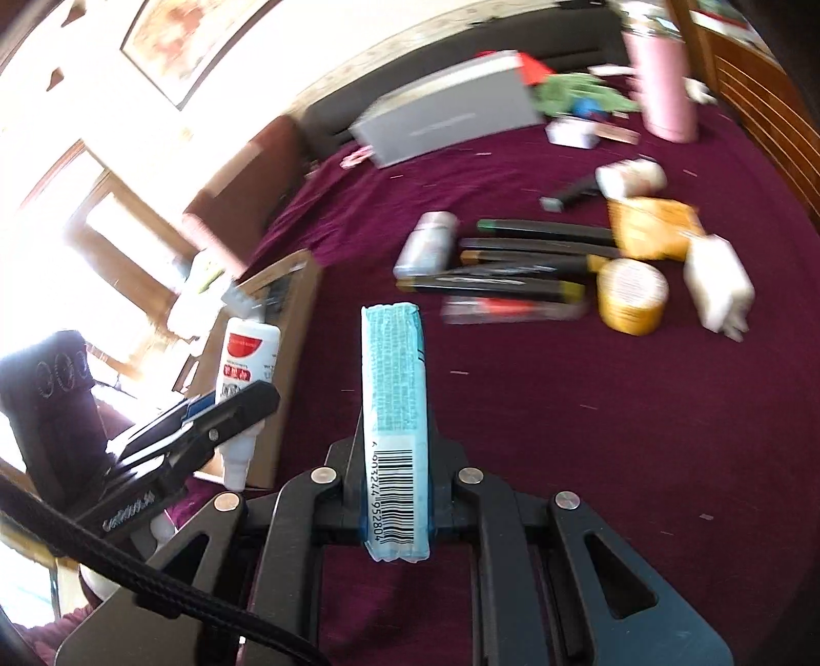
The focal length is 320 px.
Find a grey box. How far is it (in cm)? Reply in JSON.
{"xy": [451, 113], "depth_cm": 37.3}
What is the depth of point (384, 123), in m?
0.416
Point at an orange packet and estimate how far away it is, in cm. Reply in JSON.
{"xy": [651, 228], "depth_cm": 17.0}
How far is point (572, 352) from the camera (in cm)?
18.9
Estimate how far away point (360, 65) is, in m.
1.214
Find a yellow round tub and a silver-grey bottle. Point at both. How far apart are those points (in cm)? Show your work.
Yellow round tub: at (633, 297), depth ≈ 14.9 cm
Silver-grey bottle: at (428, 241), depth ≈ 28.2 cm
Offset in the image plane ≈ 13.0 cm
Depth offset = 28.2 - 14.9 = 13.3 cm
Total distance = √(offset in the image plane² + depth offset²) = √(13.0² + 13.3²) = 18.6 cm
